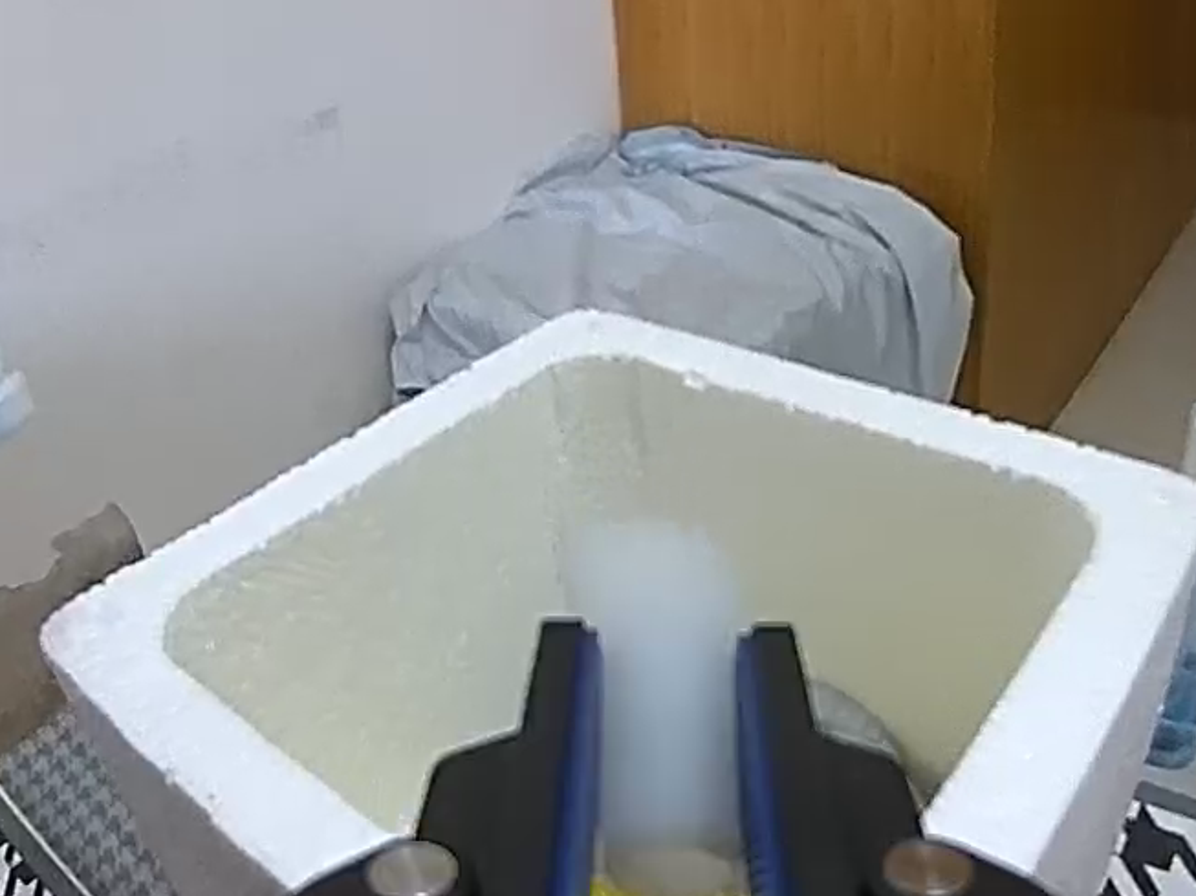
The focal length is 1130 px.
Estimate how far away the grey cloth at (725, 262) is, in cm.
143.3
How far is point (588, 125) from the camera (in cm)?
162.1
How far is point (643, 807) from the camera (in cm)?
11.0
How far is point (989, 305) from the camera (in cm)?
148.1
